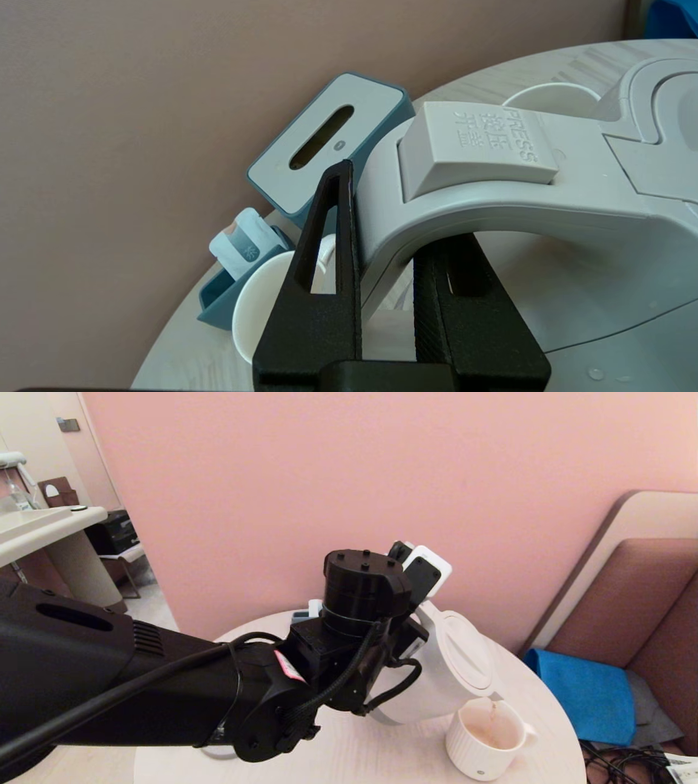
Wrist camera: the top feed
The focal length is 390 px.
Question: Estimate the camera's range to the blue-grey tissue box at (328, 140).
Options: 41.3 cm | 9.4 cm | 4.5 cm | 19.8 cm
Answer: 41.3 cm

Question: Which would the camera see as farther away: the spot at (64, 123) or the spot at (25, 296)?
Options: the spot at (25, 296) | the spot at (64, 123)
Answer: the spot at (25, 296)

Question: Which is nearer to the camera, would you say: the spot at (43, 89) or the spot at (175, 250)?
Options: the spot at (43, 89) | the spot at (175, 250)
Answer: the spot at (43, 89)

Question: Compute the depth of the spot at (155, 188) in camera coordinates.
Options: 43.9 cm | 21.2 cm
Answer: 43.9 cm

